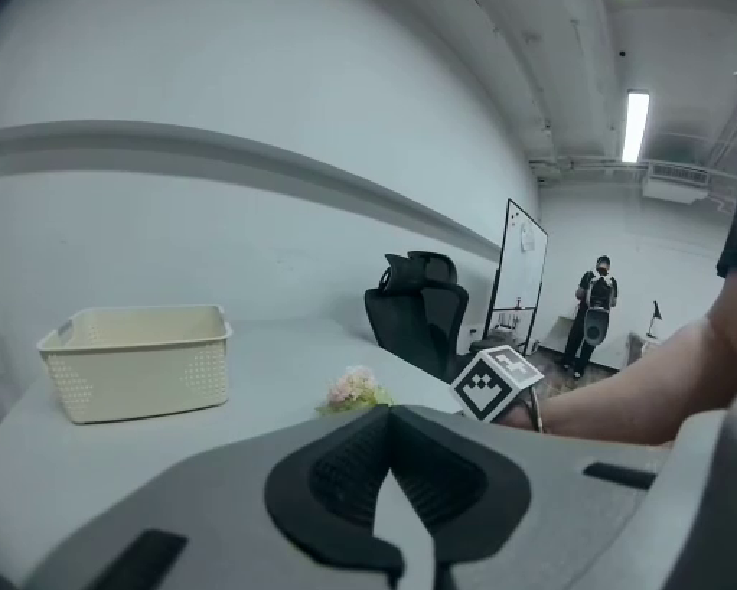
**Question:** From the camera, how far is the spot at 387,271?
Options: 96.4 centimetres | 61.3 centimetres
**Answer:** 96.4 centimetres

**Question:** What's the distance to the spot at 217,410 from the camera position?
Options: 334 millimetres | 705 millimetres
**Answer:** 334 millimetres

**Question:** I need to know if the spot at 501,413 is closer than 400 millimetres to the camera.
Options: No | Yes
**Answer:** Yes

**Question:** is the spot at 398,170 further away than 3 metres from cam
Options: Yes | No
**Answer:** No

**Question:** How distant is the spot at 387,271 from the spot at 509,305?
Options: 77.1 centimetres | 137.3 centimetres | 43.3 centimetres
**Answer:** 137.3 centimetres

